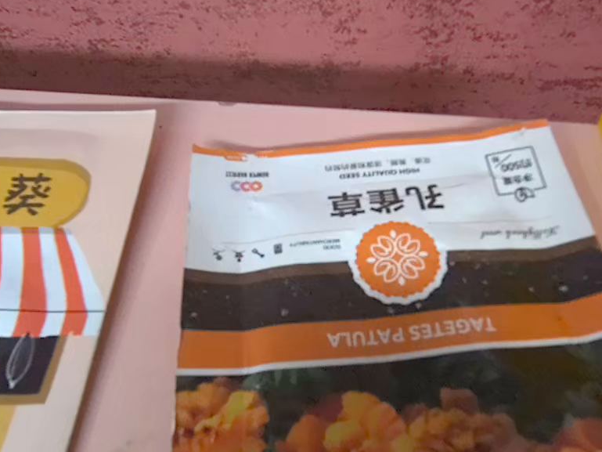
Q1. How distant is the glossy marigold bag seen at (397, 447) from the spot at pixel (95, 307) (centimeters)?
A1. 8.0 cm.

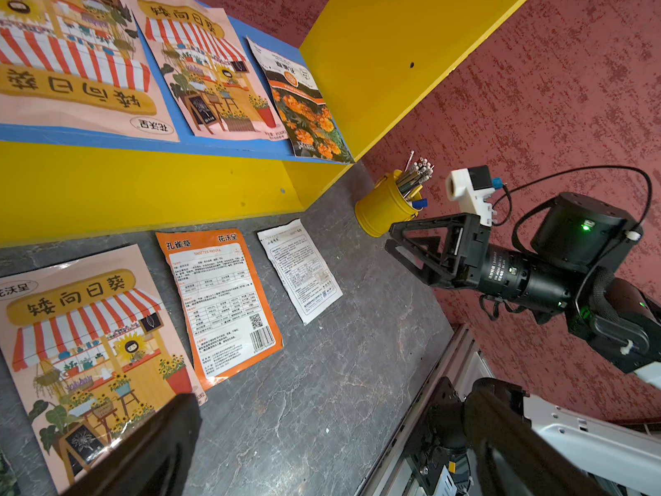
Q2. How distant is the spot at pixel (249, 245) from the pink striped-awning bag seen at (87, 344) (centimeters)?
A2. 20.4 cm.

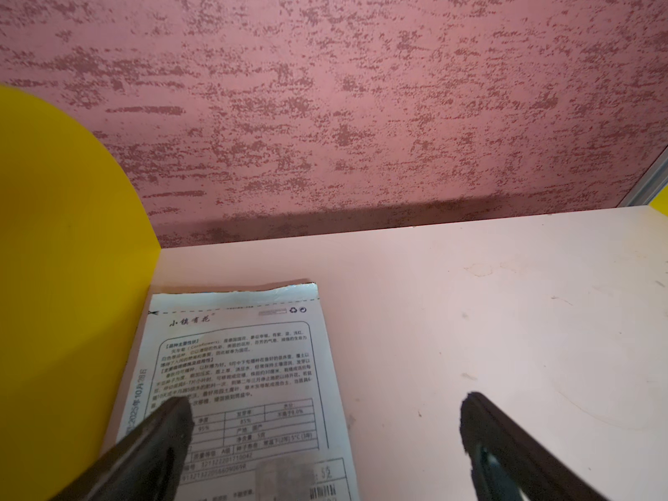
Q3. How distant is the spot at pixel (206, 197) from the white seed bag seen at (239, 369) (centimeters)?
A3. 23.8 cm.

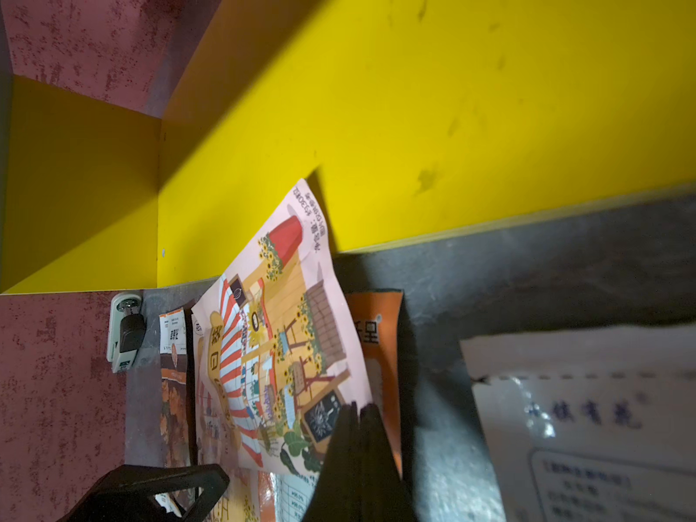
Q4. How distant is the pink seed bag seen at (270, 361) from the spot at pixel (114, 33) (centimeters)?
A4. 50.1 cm.

